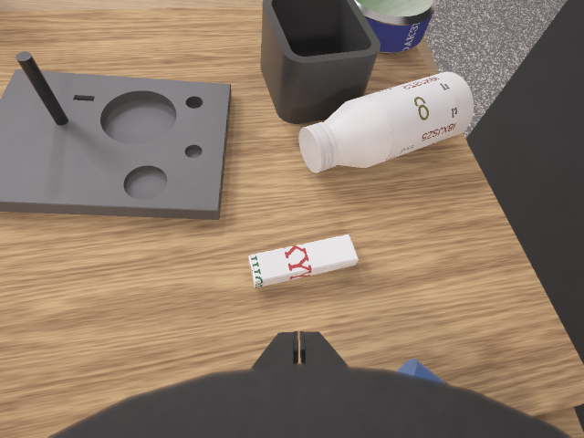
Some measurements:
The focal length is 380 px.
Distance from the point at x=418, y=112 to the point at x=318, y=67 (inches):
3
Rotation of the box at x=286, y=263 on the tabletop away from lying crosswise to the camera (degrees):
16
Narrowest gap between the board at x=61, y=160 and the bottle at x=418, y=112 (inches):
2
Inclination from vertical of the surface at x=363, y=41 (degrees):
1
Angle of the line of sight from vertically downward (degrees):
30
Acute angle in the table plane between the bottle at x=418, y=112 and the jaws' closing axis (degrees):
26
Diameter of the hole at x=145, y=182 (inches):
1
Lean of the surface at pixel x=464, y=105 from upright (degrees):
46
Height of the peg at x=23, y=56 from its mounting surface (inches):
2
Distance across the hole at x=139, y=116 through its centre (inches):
2
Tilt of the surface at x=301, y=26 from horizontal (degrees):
90
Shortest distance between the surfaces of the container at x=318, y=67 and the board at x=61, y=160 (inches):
1
